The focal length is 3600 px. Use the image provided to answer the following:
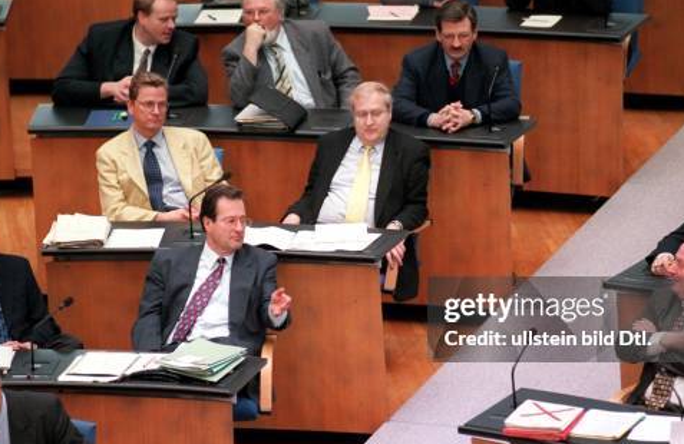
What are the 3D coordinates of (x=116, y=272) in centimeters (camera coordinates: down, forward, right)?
(19, 1344, -84)

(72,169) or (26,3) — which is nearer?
(72,169)

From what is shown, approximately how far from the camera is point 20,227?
1682 cm

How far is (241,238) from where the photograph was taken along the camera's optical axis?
1262cm

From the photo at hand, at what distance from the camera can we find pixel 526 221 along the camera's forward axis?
16.7 metres

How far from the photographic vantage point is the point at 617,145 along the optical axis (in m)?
16.5

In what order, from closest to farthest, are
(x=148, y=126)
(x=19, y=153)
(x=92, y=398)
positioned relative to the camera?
1. (x=92, y=398)
2. (x=148, y=126)
3. (x=19, y=153)

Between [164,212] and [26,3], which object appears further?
[26,3]

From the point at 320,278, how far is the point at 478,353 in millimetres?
1400

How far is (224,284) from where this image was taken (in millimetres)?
12696

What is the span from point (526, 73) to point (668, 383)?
5322 millimetres

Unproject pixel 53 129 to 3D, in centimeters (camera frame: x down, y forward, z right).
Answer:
(-39, 1507, -121)

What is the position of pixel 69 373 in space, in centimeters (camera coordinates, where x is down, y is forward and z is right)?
(50, 1180, -89)

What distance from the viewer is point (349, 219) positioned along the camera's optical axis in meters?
14.3

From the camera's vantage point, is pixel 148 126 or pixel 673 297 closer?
pixel 673 297

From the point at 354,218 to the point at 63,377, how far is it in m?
2.80

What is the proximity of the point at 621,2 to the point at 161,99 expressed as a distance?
404 cm

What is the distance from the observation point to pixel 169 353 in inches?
474

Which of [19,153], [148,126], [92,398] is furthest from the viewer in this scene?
[19,153]

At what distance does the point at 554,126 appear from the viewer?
54.3ft

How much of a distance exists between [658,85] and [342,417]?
19.8ft

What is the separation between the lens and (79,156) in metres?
15.1

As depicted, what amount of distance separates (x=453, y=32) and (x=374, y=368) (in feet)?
8.07
